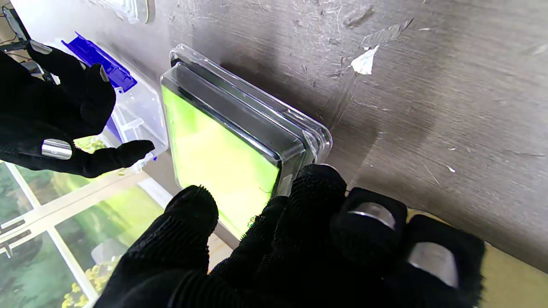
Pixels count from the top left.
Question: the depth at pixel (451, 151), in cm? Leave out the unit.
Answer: 12.5

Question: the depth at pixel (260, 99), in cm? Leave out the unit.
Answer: 15.5

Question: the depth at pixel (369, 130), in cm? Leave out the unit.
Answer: 15.0

